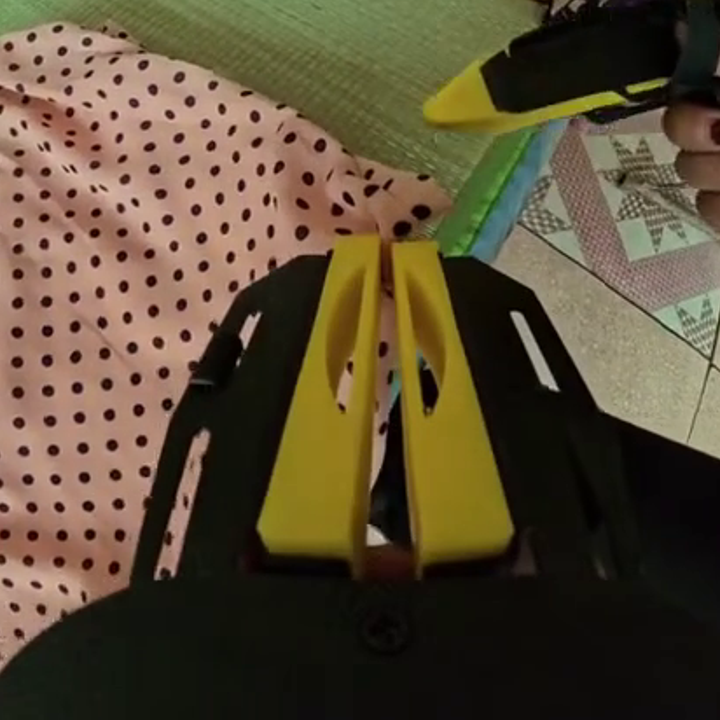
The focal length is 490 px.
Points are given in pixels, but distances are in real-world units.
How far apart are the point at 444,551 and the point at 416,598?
12mm

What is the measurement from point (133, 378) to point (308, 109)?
0.273 meters

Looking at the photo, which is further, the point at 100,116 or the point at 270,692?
the point at 100,116

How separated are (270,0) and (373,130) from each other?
0.194 m

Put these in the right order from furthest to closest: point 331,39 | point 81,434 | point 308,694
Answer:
point 331,39 > point 81,434 > point 308,694

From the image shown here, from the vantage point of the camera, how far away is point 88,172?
324 mm

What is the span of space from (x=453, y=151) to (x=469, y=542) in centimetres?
40.6

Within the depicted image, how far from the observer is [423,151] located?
1.338ft

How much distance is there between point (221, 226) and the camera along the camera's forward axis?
1.099ft

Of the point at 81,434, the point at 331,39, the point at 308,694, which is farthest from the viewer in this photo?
the point at 331,39

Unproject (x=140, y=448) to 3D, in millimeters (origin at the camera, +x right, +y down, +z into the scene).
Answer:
(-149, 64, 320)

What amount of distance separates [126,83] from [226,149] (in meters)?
0.103

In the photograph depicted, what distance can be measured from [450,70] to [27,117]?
398 millimetres

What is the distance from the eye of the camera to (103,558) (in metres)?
0.307

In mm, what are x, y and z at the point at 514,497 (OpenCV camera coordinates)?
(23, 21, 72)

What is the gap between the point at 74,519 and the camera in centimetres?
30.4

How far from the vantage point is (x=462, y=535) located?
0.225ft

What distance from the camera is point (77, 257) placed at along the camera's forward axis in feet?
1.056

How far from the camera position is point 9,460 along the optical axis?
0.970 ft

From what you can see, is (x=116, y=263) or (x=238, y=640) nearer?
(x=238, y=640)

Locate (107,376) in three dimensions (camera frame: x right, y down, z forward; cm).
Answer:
(-17.5, 1.7, 32.0)

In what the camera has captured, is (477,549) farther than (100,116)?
No

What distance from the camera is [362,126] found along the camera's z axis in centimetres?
40.7
